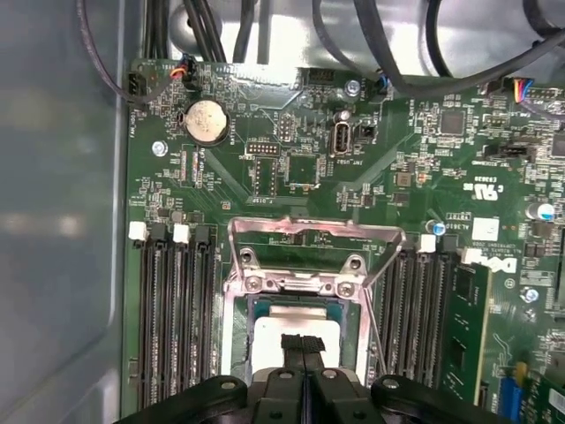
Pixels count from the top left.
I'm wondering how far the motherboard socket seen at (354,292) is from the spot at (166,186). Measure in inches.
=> I get 4.3in.
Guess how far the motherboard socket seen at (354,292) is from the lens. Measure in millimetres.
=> It's 178mm away.
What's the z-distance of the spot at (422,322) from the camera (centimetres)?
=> It's roughly 18.0cm from the lens.
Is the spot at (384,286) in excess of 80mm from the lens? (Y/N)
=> Y
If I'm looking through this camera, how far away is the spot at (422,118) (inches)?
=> 7.0in, roughly.
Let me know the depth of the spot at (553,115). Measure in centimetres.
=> 17.4cm.
